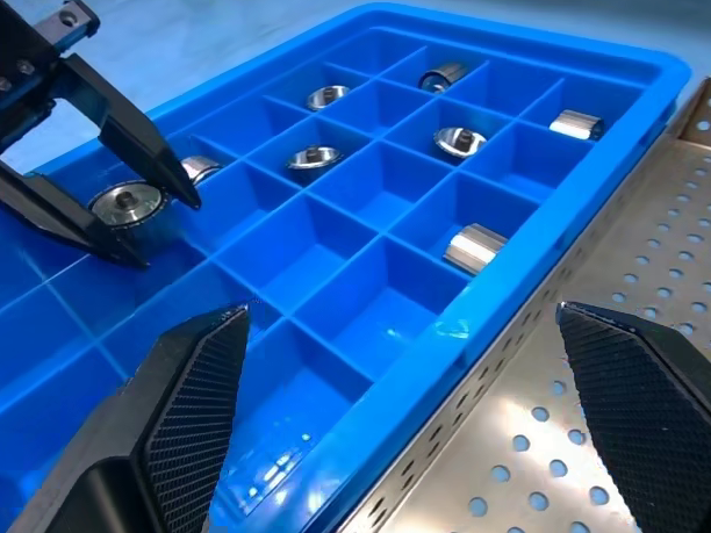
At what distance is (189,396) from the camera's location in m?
0.070

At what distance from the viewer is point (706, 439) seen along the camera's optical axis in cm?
6.2

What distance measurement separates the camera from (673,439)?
67mm

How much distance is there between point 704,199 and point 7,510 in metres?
0.362

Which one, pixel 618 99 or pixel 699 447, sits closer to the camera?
pixel 699 447

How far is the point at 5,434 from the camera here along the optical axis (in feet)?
0.562

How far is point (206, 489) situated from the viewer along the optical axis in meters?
0.075

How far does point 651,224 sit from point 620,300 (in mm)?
59

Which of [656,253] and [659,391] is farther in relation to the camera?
[656,253]

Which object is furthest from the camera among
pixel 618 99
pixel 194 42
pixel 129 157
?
pixel 194 42

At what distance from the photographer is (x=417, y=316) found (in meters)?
0.217

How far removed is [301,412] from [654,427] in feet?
0.478

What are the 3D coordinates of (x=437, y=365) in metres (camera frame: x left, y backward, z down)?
(-0.025, -0.139, 0.030)

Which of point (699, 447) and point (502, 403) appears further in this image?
point (502, 403)

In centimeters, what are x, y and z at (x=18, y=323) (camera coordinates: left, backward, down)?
(14.9, -20.0, 2.5)

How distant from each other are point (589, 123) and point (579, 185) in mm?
84

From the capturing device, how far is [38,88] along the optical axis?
0.186 meters

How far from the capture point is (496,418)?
0.614ft

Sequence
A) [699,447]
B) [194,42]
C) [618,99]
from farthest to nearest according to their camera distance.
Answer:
[194,42] > [618,99] > [699,447]

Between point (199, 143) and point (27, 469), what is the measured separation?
0.192m

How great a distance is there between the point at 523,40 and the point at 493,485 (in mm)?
255

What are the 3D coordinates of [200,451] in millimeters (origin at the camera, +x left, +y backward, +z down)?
(25, -73, 29)

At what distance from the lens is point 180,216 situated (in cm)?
24.0
